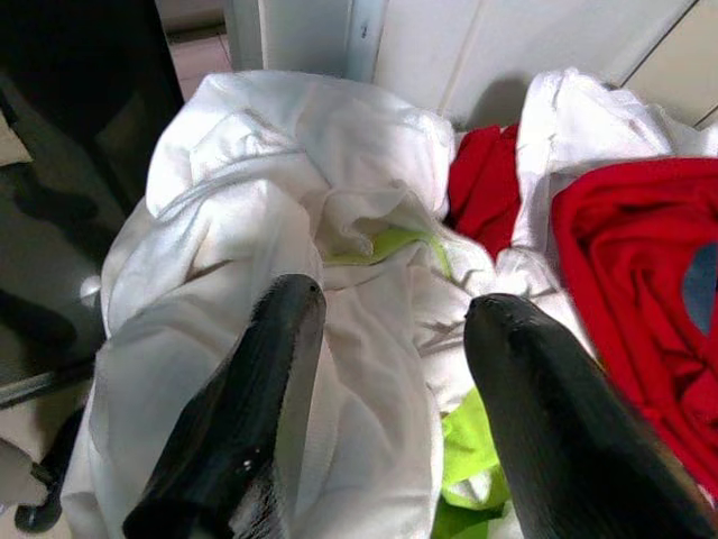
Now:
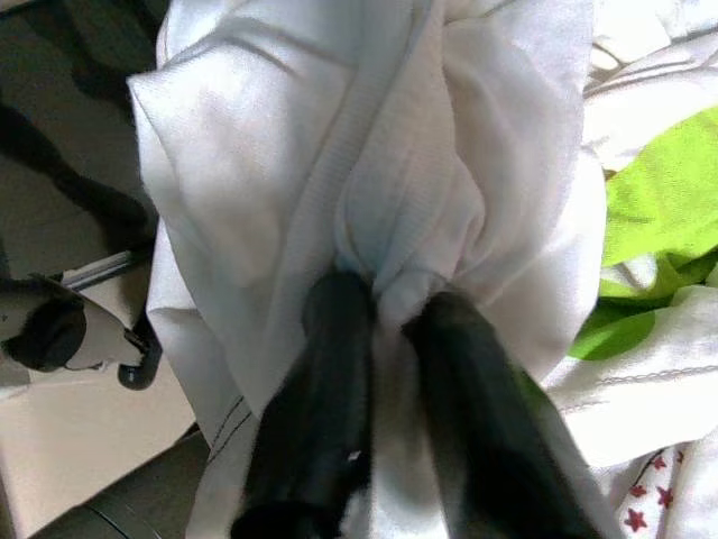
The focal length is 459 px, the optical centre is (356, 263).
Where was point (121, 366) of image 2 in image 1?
[20, 507]
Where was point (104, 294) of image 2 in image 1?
[17, 421]
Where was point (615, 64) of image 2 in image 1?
[449, 326]
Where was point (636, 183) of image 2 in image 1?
[463, 422]
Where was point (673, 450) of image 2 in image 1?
out of view
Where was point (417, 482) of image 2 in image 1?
out of view
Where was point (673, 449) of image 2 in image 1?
out of view
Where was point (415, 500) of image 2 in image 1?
out of view
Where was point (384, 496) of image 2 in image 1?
out of view
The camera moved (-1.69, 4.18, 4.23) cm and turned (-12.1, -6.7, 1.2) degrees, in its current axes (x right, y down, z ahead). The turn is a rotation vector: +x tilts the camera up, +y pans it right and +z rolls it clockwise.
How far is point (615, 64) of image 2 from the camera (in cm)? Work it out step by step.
Match in image 1: (449, 326)
Lens distortion: small
With the camera's turn undone = (449, 326) rotated by (12.1, 6.7, -1.2) degrees = (506, 226)
Shift in y = 226 - 64 = 162 px
Pixels from centre = 226 - 263 = -37 px
Depth = (focal length × move down - pixels from centre × move ahead) / shift = (459 × 4.18 - (-37) × 4.23) / 162 = (1918.62 - (-156.51)) / 162 = 2075.13 / 162 = 12.8 cm
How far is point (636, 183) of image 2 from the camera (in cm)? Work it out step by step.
Match in image 1: (463, 422)
Lens distortion: small
With the camera's turn undone = (463, 422) rotated by (12.1, 6.7, -1.2) degrees = (517, 320)
Shift in y = 320 - 183 = 137 px
Pixels from centre = 320 - 263 = 57 px
Depth = (focal length × move down - pixels from centre × move ahead) / shift = (459 × 4.18 - 57 × 4.23) / 137 = (1918.62 - 241.11) / 137 = 1677.51 / 137 = 12.2 cm
